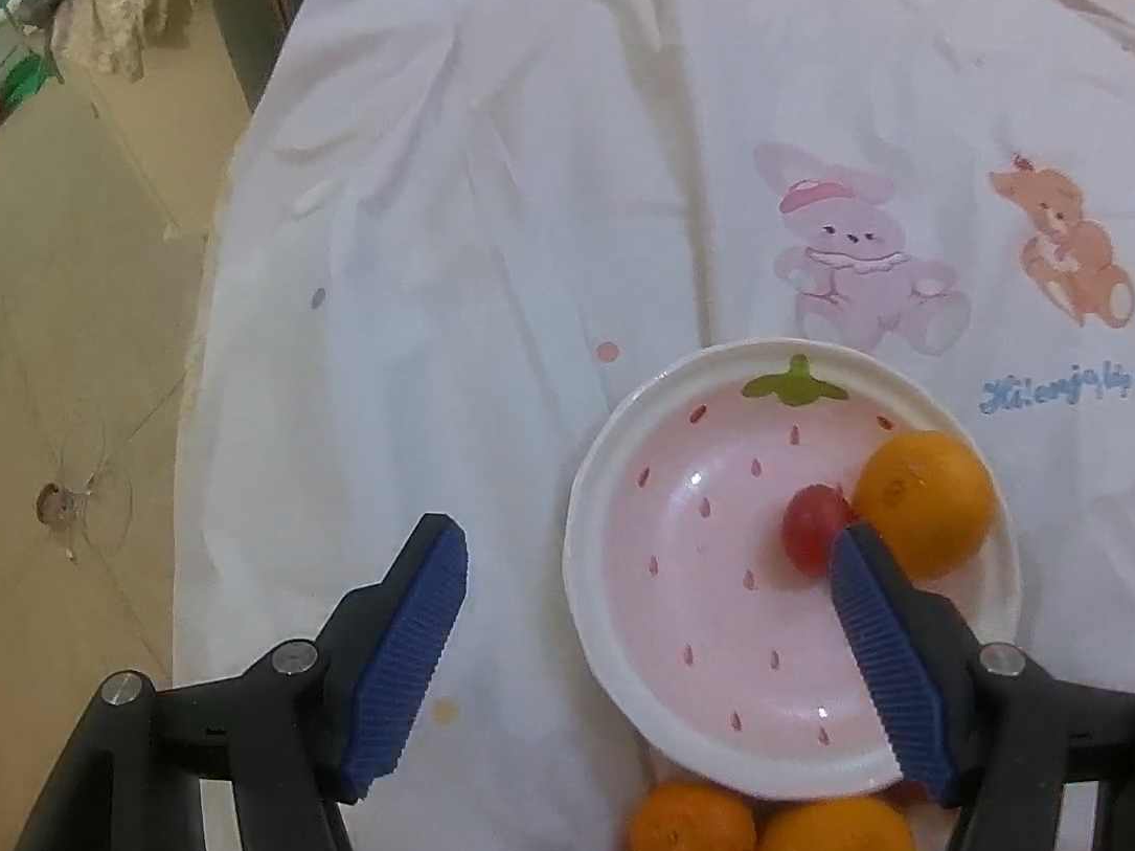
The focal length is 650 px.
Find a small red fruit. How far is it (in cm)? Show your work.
Position in the image: (819, 512)
Edge pixels: (793, 564), (834, 486)
Apparent span = sqrt((834 - 793)^2 + (564 - 486)^2) = 88 px
True span ≈ 3.6 cm
Depth = focal length * true span / apparent span = 650 * 3.6 / 88 = 26.6 cm
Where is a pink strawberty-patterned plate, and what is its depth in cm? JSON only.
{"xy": [726, 658], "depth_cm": 23.6}
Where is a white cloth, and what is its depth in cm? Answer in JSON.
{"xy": [499, 162], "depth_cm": 34.1}
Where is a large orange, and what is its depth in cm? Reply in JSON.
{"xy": [924, 493], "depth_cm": 23.3}
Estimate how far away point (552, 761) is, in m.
0.200
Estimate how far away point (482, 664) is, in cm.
21.0
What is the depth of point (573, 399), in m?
0.277
